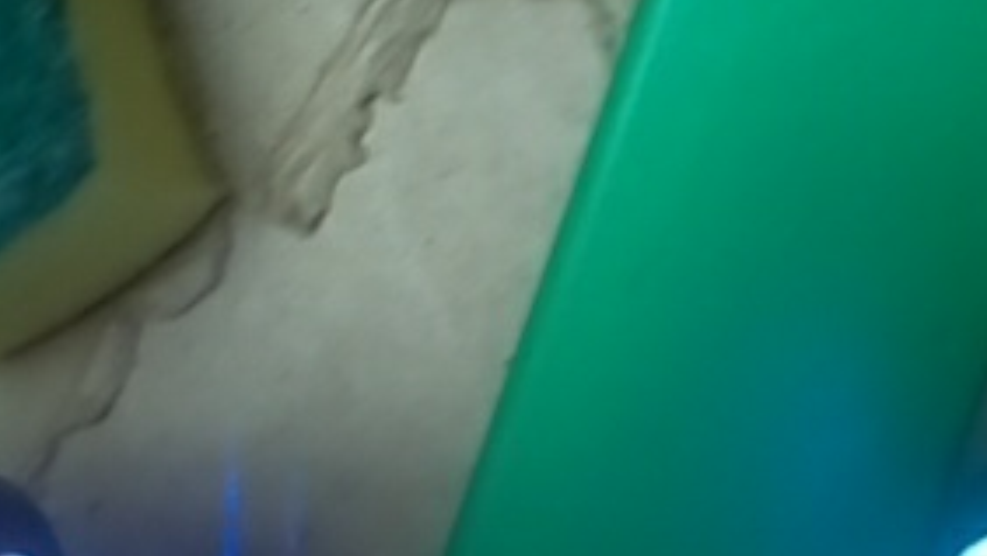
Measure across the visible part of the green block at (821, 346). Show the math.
True size ≈ 2.8 cm
Endpoints: (555, 251), (977, 402)
Size in the image = √((977 − 555)² + (402 − 251)²) = 448 px
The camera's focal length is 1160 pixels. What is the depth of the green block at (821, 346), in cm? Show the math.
Depth = focal length × true size / size in the image = 1160 × 2.8 / 448 = 7.2 cm
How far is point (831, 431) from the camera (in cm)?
7.1
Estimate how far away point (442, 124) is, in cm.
9.1
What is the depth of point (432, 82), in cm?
9.2
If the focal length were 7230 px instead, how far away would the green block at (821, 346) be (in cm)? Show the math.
Depth = focal length × true size / size in the image = 7230 × 2.8 / 448 = 45.2 cm
